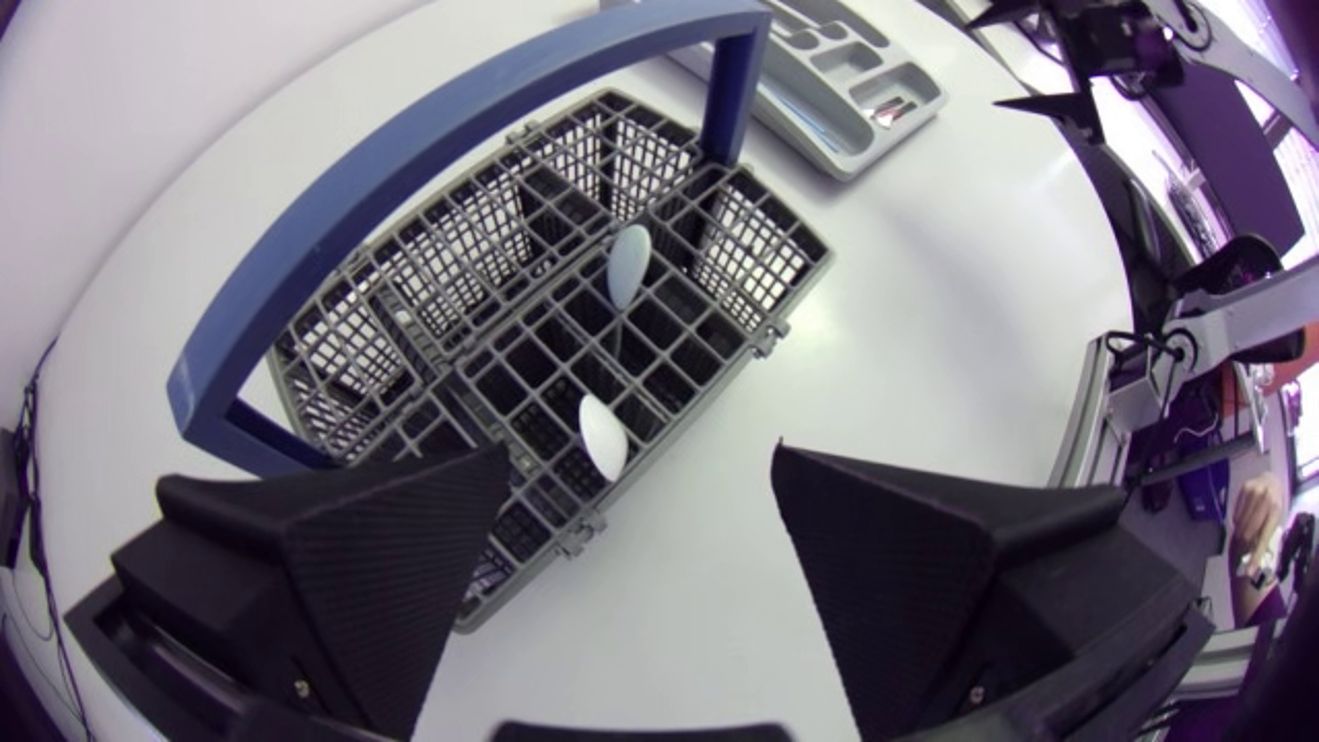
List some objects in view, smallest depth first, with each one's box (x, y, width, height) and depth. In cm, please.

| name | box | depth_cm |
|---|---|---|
| white spoon | [579, 394, 50, 88] | 13.1 |
| white spoon | [606, 225, 45, 132] | 15.7 |
| gray dishwasher cutlery basket | [266, 91, 562, 540] | 16.9 |

